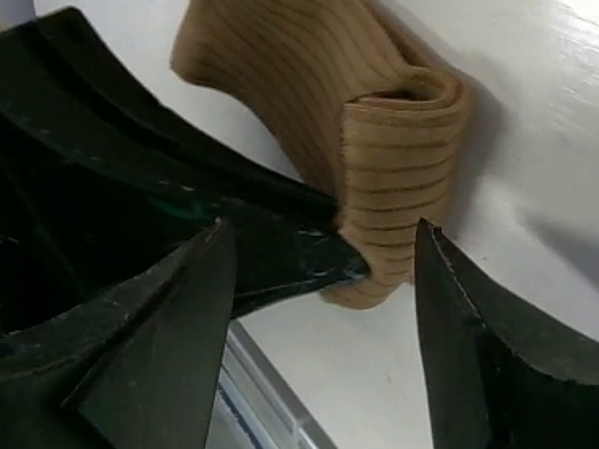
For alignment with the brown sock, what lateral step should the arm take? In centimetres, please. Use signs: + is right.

+0.9

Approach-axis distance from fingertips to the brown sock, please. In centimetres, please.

2.6

